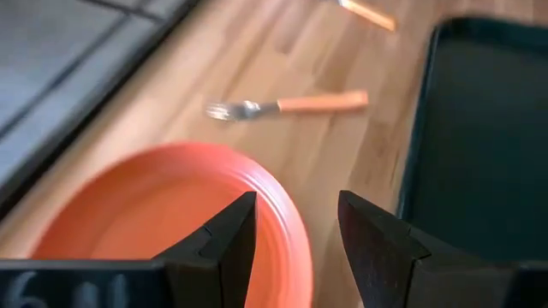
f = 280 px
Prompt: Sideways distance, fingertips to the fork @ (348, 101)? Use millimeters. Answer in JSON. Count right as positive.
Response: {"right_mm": 79}

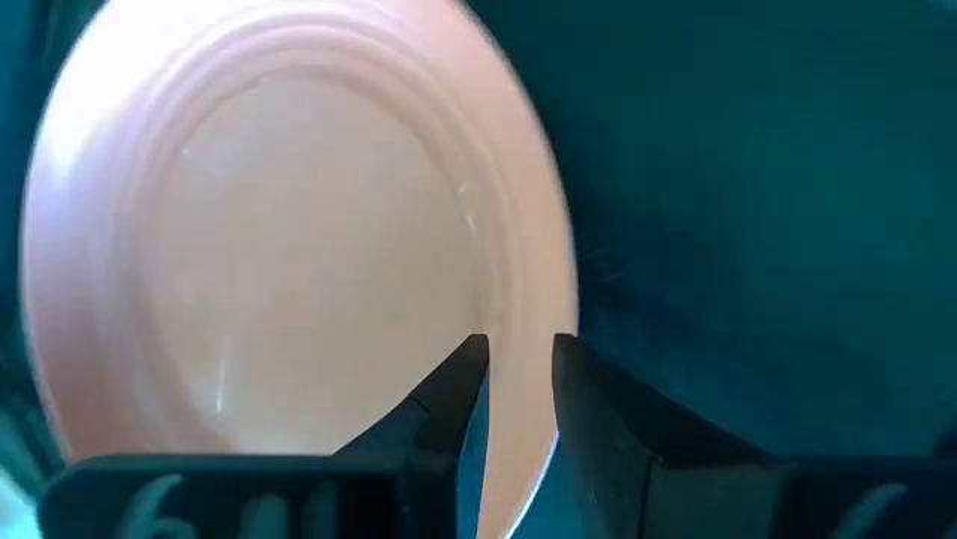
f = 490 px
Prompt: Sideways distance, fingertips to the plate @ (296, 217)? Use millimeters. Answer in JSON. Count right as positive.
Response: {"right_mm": -87}

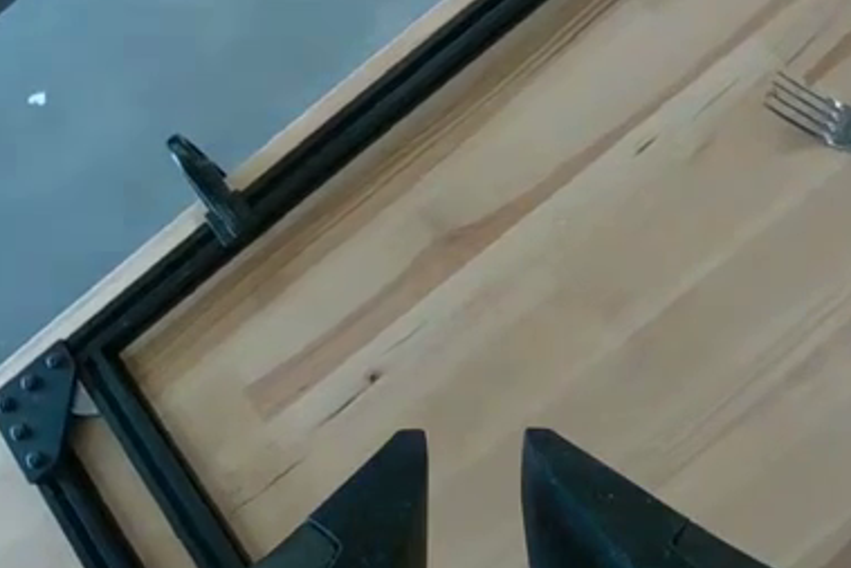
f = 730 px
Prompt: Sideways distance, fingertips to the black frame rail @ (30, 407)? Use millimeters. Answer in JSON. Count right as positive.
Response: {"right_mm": -237}

